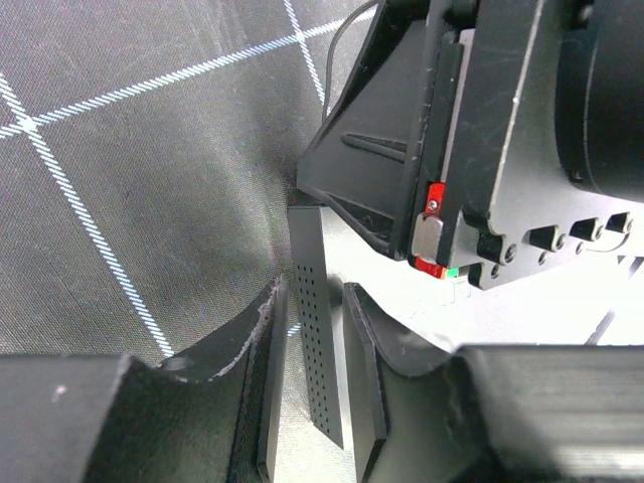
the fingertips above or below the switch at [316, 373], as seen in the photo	above
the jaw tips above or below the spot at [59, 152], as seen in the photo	below
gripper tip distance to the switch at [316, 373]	4.0cm
